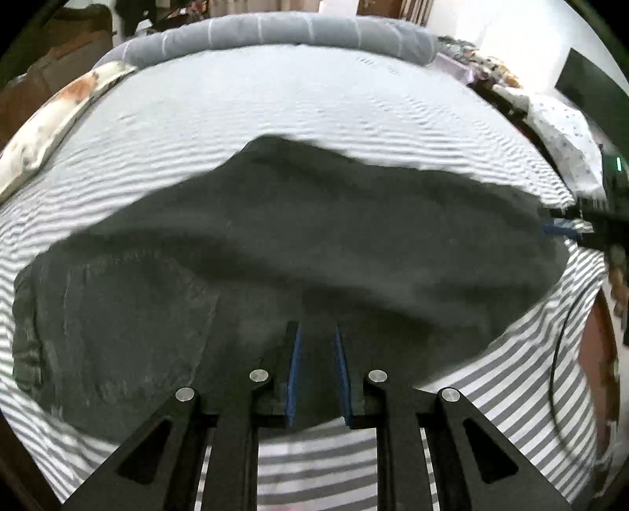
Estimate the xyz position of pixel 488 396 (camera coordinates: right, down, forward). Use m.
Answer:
(0.148, 0.113, 0.145)

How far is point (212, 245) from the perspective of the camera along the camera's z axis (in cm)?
17.9

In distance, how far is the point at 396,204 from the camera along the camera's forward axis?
23.3 centimetres

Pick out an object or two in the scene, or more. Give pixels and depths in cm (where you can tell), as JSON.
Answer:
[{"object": "rolled grey blanket", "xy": [276, 34]}, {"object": "white dotted pillow", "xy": [563, 129]}, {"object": "grey-and-white striped sheet", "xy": [276, 111], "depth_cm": 29.9}, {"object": "floral pillow", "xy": [59, 114]}]

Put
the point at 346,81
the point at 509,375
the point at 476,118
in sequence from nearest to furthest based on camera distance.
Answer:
1. the point at 509,375
2. the point at 346,81
3. the point at 476,118

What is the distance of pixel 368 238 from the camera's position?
0.21 m

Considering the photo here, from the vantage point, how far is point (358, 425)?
0.07 m

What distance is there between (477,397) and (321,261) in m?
0.18

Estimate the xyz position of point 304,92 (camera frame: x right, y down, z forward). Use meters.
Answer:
(-0.020, -0.303, 0.346)

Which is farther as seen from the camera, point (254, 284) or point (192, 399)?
point (254, 284)

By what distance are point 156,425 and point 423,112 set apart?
1.828 ft

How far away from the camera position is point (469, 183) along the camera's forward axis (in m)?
0.28

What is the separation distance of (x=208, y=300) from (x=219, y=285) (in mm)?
14

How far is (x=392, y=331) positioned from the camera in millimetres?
175

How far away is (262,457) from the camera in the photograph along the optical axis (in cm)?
12.4

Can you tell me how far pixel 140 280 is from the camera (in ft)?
0.51

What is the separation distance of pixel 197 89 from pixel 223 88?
0.06m

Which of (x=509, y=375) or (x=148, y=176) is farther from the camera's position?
(x=148, y=176)
